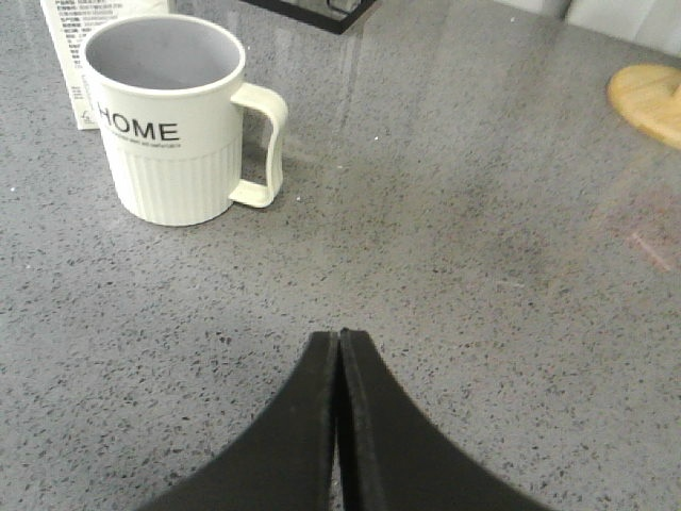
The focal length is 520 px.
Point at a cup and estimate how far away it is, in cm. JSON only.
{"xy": [168, 93], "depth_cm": 25.0}
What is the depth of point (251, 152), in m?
0.374
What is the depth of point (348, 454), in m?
0.089
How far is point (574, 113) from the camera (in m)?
0.468
